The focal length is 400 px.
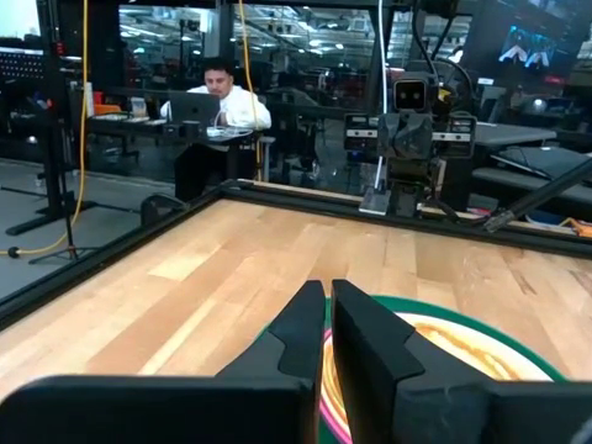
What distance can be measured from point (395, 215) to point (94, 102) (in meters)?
2.288

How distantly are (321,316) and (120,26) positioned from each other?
13.773 feet

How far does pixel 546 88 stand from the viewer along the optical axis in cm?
122.1

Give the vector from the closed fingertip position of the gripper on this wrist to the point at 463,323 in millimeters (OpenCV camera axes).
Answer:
(151, 76, 270)

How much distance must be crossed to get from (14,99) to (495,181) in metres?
2.548

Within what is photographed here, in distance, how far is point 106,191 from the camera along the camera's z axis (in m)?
3.241

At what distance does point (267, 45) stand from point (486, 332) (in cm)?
343.0

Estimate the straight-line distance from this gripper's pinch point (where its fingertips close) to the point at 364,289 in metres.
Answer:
0.410

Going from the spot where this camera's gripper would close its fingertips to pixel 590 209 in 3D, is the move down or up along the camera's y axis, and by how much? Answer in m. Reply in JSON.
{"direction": "up", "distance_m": 0.048}

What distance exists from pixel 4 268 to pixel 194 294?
2.092 m

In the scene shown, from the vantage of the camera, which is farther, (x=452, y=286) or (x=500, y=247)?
(x=500, y=247)

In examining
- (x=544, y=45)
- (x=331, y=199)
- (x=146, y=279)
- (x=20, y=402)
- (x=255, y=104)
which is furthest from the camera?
(x=255, y=104)

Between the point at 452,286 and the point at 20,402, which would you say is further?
the point at 452,286

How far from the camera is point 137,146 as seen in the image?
365.1 centimetres

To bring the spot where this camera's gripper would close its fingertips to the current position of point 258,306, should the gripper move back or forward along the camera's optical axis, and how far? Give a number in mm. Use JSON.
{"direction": "forward", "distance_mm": 332}

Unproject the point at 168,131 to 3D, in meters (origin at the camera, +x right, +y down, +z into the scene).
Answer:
(-0.660, -0.468, 2.047)

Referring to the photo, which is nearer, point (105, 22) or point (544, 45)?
point (544, 45)

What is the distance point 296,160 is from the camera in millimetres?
3457

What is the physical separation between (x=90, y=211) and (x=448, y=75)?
9.059 ft

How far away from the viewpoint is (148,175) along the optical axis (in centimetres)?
365.2

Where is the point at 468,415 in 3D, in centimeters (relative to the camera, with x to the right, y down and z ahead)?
(1.7, 1.9, 4.0)

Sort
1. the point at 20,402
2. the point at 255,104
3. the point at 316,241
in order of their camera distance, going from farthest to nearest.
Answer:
1. the point at 255,104
2. the point at 316,241
3. the point at 20,402

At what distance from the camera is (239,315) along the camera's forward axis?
42.1 centimetres

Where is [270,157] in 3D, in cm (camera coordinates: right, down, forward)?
(-22.2, -56.4, 348.4)

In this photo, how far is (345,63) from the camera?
10.900 feet

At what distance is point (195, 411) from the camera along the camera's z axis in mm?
35

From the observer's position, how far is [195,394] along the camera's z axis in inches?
1.36
